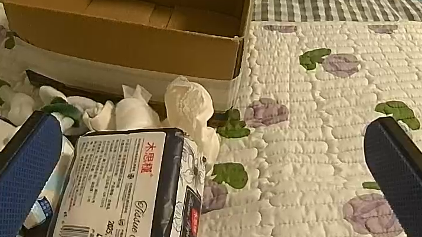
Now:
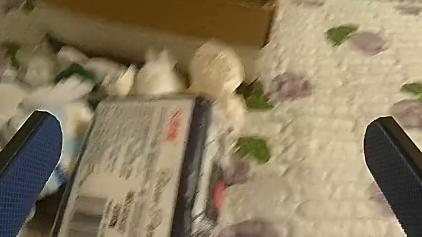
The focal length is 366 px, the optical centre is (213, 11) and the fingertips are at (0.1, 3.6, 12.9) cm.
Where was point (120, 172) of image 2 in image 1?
[100, 203]
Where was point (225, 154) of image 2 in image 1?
[200, 182]
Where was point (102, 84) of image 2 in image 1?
[82, 119]
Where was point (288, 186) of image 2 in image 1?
[263, 210]
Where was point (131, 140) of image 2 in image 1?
[109, 173]
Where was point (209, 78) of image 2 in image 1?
[182, 110]
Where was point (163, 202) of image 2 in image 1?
[141, 230]
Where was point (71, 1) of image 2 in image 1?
[49, 39]
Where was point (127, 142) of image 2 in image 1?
[106, 175]
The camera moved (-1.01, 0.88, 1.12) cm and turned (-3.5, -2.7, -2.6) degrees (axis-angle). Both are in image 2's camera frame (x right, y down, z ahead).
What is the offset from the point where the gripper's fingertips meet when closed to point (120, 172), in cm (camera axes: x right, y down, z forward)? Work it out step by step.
Same point in image 1: (100, 203)
Lens distortion: too large to triangulate
Depth ≈ 17.7 cm
Right of the camera ≈ -5.0 cm
Down from the camera ≈ 8.6 cm
Offset = (right, down, depth) - fingertips = (-5.0, 8.6, 17.7) - (0.1, 3.6, 12.9) = (-5.1, 5.0, 4.8) cm
Would closing now pinch that exact spot? no
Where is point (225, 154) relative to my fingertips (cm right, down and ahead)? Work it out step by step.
Same point in image 1: (200, 182)
Lens distortion: too large to triangulate
Depth ≈ 20.7 cm
Right of the camera ≈ 0.7 cm
Down from the camera ≈ 8.6 cm
Offset = (right, down, depth) - fingertips = (0.7, 8.6, 20.7) - (0.1, 3.6, 12.9) = (0.6, 5.0, 7.8) cm
Would closing now pinch that exact spot? no
